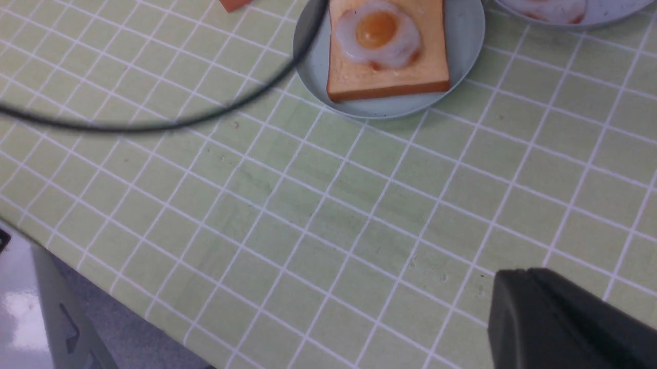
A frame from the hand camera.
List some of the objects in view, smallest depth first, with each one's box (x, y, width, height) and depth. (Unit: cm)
1. fried egg: [334, 0, 87, 70], 44.4 cm
2. slice of bread: [327, 0, 123, 102], 44.5 cm
3. light blue plate: [293, 0, 192, 119], 45.2 cm

